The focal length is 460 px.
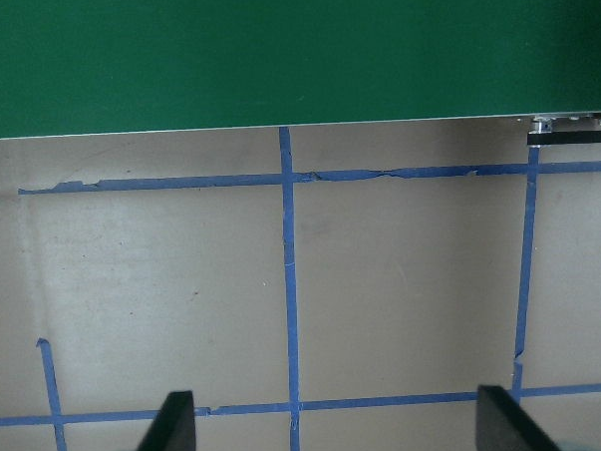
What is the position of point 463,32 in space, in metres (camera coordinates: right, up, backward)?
(0.124, 0.146, -0.353)

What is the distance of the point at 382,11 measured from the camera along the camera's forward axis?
348 millimetres

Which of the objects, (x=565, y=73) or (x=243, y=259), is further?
(x=243, y=259)

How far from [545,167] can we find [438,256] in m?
0.133

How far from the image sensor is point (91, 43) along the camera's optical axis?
341 millimetres

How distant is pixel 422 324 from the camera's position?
0.473 metres

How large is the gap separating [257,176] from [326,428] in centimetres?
27.6

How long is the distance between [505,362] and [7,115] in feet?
1.675

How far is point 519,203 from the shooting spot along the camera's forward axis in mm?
454

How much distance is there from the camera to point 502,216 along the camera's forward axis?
1.493 ft

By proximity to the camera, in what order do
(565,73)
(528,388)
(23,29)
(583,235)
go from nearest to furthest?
(23,29)
(565,73)
(583,235)
(528,388)

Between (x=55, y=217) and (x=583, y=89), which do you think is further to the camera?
(x=55, y=217)

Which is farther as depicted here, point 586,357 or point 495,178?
point 586,357

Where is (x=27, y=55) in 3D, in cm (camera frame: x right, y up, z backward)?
(-20.1, 12.5, -34.0)

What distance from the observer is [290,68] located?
0.350m

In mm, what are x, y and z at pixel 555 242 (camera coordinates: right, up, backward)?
(255, -17, -463)

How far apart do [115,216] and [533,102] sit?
37.4cm

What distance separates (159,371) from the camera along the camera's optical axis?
46.9 centimetres

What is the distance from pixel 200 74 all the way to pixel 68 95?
100 mm

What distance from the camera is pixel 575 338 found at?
485 millimetres

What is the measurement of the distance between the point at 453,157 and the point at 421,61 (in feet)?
0.390

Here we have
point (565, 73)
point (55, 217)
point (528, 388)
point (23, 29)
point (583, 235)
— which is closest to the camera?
point (23, 29)

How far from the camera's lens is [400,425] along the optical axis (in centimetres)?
49.4
